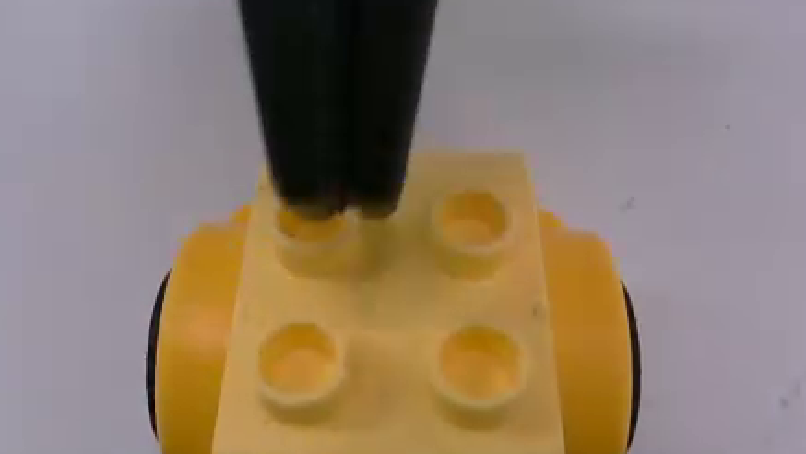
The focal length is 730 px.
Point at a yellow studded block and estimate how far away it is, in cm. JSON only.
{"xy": [390, 344], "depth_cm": 7.3}
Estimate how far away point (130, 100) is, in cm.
15.1
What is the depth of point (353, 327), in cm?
7.4
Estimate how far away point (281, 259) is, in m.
0.077
